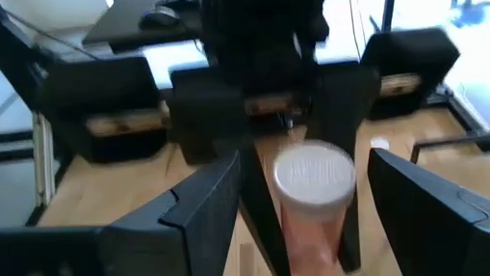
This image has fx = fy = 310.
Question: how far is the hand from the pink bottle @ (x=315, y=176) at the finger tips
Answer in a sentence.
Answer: Distance from the claw tips to the pink bottle @ (x=315, y=176) is estimated at 10 millimetres.

